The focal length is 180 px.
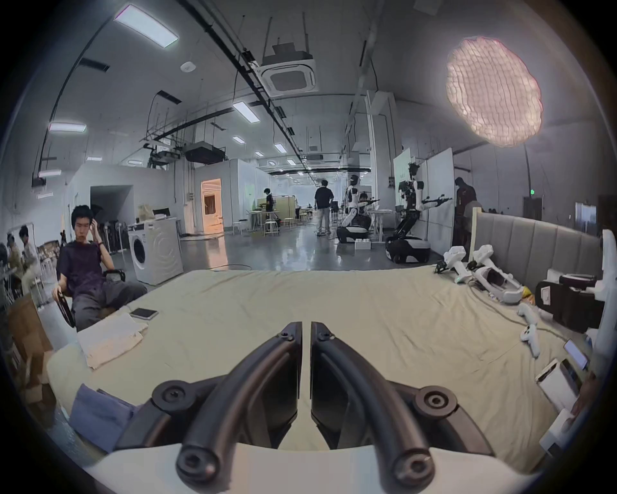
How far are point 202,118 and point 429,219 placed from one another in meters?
6.150

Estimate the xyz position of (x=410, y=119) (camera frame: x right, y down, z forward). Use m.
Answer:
(3.855, -4.835, 5.070)

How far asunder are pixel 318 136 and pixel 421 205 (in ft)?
21.224

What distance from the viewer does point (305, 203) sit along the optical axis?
720.7 cm

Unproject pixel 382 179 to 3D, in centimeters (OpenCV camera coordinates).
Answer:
(239.0, -220.7, 532.5)

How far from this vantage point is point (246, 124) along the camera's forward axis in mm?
5597

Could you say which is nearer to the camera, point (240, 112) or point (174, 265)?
point (174, 265)

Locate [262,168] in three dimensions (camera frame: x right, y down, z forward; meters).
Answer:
(-2.083, -3.528, 7.500)

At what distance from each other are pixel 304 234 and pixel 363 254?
2.478 metres

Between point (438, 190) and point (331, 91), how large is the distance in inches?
194.25

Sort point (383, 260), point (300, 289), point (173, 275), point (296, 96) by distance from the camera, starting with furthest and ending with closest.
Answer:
point (296, 96) > point (383, 260) > point (173, 275) > point (300, 289)

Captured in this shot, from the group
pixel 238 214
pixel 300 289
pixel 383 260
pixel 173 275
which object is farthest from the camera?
pixel 238 214

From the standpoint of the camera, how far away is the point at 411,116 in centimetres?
499.6

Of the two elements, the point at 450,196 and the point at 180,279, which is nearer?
the point at 180,279

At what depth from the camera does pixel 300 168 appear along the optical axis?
23.984 feet

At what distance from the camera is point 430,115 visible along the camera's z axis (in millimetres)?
4734

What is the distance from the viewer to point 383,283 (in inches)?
32.13

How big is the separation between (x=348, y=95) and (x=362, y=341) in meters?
7.050

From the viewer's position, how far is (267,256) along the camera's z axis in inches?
132.87

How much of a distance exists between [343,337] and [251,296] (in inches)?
17.14

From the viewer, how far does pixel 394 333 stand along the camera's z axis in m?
0.462

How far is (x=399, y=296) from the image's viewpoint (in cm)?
68.0

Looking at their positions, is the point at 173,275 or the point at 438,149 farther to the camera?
the point at 438,149
